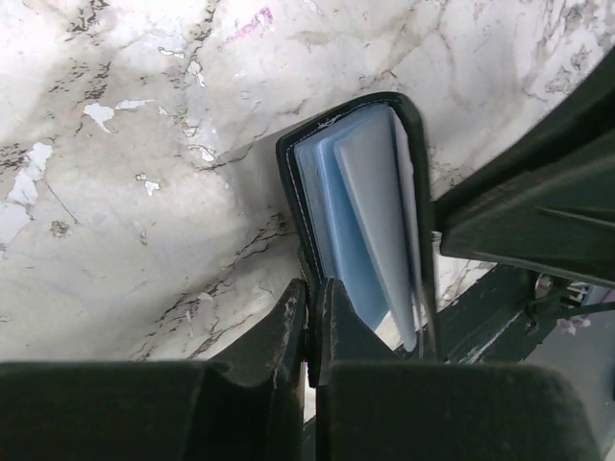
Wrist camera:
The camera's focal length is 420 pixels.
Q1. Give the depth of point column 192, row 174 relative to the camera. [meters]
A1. 0.157 m

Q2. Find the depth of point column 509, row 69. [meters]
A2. 0.258 m

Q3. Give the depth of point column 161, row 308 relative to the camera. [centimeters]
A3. 16.2 cm

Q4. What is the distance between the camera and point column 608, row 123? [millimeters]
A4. 139 mm

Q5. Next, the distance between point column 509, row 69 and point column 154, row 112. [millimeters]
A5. 224 mm

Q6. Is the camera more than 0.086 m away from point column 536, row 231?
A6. yes

